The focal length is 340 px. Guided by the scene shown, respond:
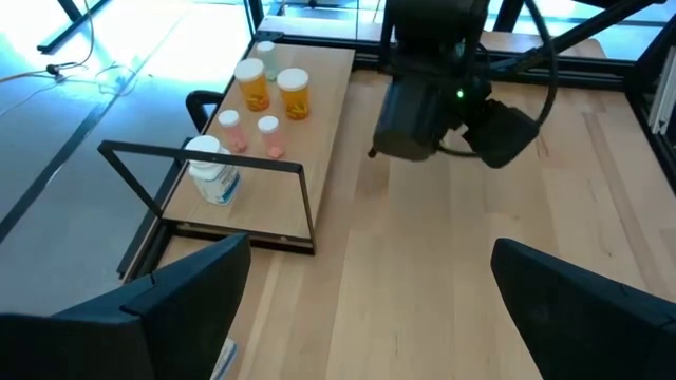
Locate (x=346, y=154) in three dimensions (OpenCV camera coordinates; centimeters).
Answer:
(1.0, -6.3, 55.2)

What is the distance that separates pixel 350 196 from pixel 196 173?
214 millimetres

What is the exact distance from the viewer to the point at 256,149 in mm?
500

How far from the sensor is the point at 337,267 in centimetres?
44.4

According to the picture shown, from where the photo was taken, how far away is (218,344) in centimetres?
8.6

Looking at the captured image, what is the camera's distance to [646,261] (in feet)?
1.453

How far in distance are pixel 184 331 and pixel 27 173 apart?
82.97 inches

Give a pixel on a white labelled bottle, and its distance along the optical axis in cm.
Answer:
(216, 173), 40.0 cm

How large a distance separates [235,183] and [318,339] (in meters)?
0.219

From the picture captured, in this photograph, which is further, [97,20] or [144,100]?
[97,20]

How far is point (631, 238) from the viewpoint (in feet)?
1.516

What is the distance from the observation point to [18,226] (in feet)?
4.721

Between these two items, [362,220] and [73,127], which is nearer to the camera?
[362,220]

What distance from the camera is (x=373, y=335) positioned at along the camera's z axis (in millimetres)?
396

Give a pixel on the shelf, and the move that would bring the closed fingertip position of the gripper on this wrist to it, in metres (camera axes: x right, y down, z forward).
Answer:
(321,106), offset (-0.041, -0.161, 0.443)

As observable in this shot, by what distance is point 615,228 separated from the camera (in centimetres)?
47.1

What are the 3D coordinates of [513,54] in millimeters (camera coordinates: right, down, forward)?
(340, -274, 666)

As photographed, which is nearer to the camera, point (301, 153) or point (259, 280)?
point (259, 280)

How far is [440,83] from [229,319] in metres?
0.289
